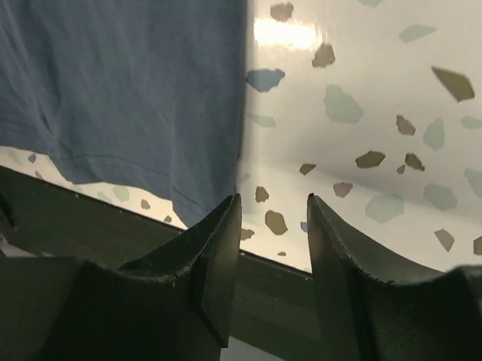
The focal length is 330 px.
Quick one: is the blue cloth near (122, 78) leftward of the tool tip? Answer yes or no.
Yes.
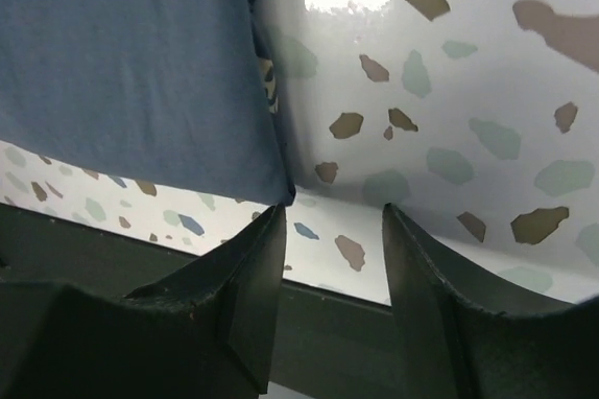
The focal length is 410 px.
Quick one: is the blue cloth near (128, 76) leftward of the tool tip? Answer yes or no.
Yes.
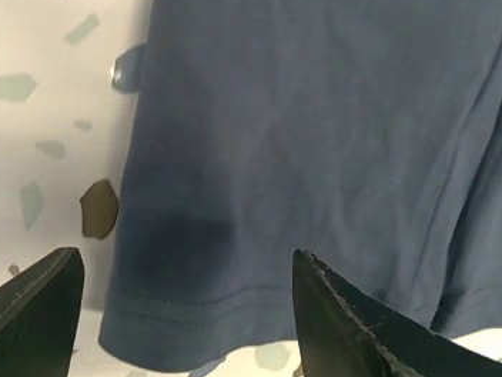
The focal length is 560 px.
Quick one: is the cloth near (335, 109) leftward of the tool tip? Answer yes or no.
No.
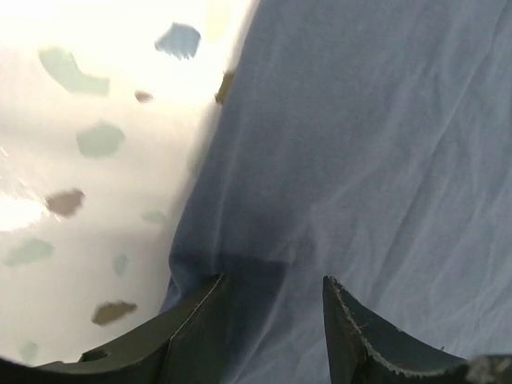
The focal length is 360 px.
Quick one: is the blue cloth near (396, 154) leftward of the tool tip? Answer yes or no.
No.
